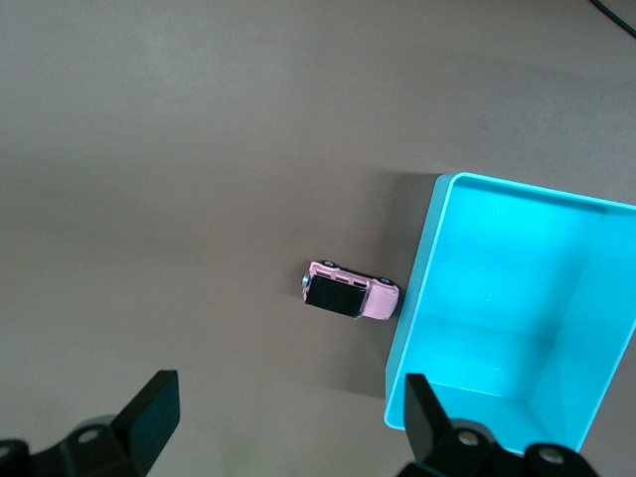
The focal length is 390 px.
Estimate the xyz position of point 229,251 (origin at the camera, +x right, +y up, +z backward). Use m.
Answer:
(-0.121, -0.016, -0.512)

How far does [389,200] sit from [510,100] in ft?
0.59

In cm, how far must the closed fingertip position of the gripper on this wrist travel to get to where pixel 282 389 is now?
42.5

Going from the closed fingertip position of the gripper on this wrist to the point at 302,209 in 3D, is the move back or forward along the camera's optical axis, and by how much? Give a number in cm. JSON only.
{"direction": "forward", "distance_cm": 32.8}

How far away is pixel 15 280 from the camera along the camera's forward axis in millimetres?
542

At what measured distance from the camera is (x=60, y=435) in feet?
1.97

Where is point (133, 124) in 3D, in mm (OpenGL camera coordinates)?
(-234, 145, -479)

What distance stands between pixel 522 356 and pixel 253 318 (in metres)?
0.37

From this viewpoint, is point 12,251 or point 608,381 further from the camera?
point 12,251

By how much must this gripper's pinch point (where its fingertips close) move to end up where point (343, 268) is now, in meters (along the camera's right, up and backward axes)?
(0.041, 0.022, -0.336)

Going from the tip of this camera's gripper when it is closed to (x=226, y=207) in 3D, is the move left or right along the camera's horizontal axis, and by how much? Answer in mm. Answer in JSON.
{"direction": "left", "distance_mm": 111}

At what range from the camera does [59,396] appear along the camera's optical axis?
586mm

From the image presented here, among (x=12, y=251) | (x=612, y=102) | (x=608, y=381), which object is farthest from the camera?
(x=12, y=251)

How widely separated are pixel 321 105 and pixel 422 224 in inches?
7.54

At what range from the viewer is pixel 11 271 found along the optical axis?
539 millimetres

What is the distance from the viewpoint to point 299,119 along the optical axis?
1.524ft

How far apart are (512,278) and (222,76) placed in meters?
0.44

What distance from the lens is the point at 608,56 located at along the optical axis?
42.8cm

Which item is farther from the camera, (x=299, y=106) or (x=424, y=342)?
(x=424, y=342)

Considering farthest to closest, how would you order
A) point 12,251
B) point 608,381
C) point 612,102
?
point 12,251
point 612,102
point 608,381

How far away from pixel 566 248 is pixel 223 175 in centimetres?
44.2

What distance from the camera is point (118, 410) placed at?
1.918 ft

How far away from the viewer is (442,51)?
437mm

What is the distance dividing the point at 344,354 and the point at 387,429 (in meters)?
0.14

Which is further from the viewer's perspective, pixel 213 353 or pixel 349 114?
pixel 213 353

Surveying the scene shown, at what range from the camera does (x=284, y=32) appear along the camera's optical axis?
0.44 metres

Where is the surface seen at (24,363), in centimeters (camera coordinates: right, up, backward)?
(-44.7, -18.6, -57.5)
